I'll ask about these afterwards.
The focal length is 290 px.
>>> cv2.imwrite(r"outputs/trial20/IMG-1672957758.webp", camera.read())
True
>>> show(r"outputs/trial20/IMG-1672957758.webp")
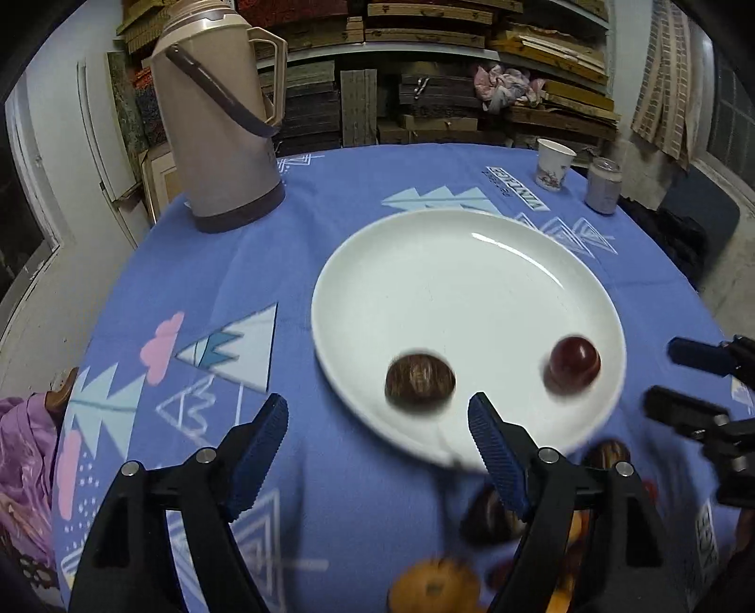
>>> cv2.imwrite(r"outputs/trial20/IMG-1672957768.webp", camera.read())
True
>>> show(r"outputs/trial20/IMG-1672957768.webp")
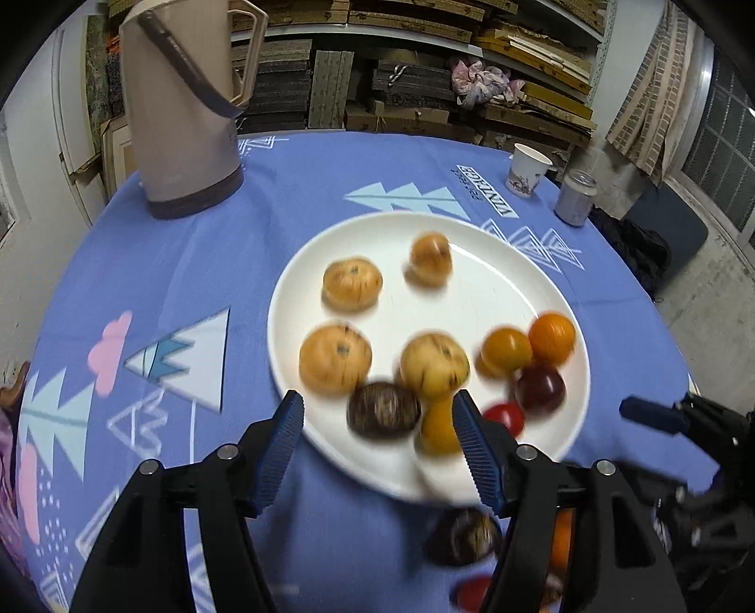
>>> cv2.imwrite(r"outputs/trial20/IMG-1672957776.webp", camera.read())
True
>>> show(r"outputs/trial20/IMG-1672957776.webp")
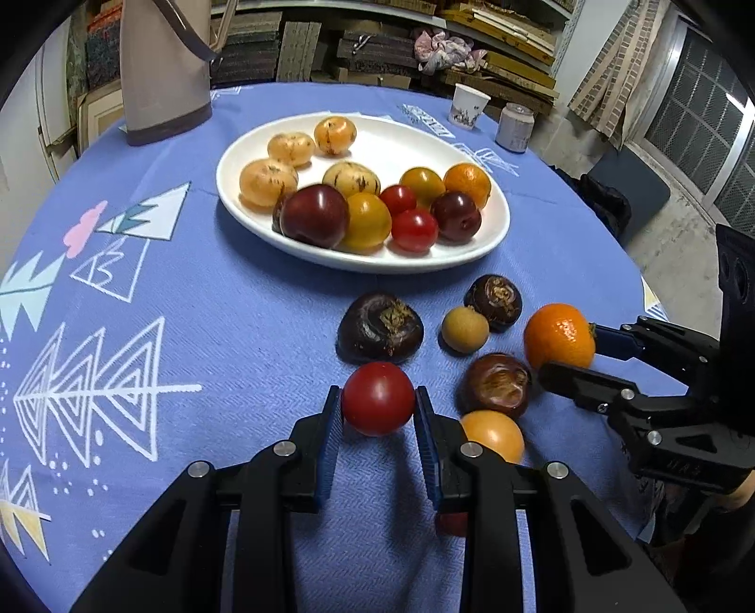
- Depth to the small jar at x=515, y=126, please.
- Around 39.7 cm.
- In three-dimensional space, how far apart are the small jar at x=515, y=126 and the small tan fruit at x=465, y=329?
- Around 47.2 cm.
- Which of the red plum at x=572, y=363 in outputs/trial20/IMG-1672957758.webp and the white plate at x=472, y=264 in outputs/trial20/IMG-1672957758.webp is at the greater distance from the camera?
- The white plate.
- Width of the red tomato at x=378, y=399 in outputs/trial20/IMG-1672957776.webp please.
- Around 2.9 cm.
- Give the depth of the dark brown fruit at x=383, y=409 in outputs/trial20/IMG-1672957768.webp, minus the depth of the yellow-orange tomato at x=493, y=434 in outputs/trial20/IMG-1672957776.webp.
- 4.5 cm.
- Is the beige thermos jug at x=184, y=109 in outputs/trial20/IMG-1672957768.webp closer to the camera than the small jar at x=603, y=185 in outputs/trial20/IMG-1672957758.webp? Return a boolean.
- True
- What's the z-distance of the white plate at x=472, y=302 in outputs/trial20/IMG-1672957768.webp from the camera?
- Around 25.5 cm.
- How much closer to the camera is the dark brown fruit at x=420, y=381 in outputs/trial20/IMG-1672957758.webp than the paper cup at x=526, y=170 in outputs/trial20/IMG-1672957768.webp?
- 22.7 cm.
